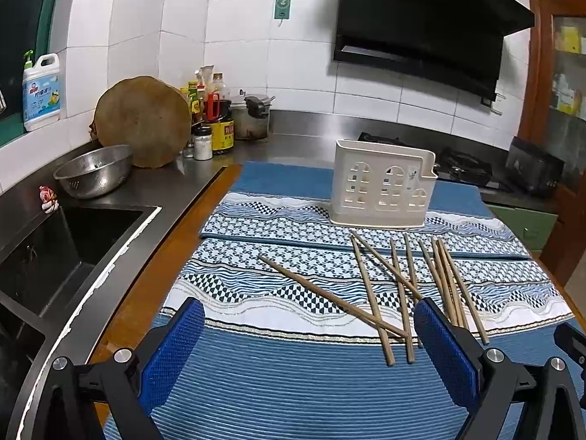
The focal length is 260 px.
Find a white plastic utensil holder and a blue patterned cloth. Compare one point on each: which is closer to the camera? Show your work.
White plastic utensil holder: at (382, 183), depth ≈ 43.2 cm
Blue patterned cloth: at (290, 409), depth ≈ 19.7 cm
Comparison: 19.7 < 43.2
Closer: blue patterned cloth
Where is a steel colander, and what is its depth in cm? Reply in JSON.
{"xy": [94, 170], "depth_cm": 48.5}
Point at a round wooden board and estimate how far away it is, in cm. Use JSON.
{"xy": [143, 120], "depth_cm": 63.9}
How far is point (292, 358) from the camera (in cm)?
24.7
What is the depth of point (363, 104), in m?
1.160
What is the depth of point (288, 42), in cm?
99.6
